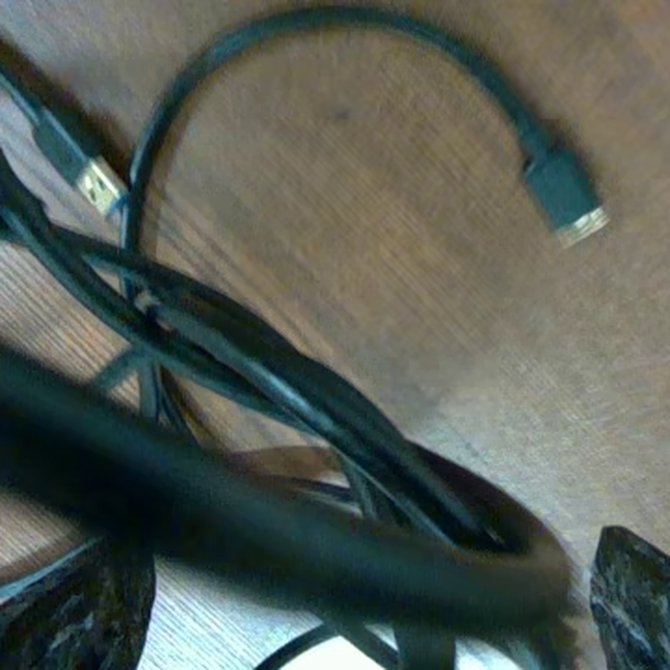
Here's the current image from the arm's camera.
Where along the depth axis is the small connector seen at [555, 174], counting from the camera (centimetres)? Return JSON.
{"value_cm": 17.3}
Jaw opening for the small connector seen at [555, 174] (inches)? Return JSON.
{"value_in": 0.6}
